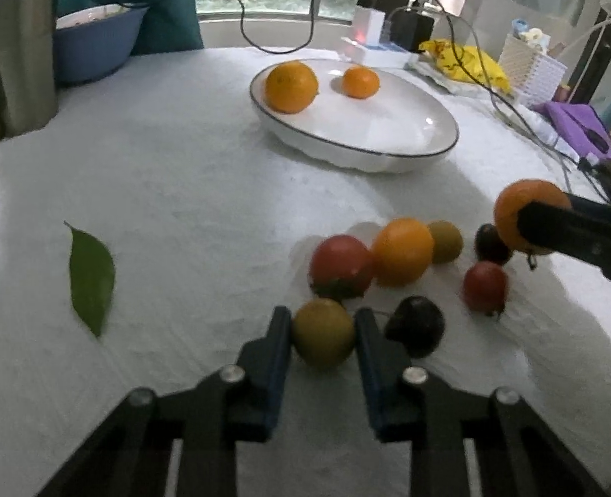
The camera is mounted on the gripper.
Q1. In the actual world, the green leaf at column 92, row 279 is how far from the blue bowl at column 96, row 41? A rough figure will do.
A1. 27 centimetres

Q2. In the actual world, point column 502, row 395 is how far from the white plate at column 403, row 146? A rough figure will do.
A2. 21 centimetres

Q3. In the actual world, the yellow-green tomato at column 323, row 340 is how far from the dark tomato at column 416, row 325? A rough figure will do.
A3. 4 centimetres

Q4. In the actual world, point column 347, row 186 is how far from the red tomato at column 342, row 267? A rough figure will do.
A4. 8 centimetres

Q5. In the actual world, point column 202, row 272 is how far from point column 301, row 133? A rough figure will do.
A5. 10 centimetres

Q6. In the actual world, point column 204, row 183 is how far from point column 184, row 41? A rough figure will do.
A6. 30 centimetres

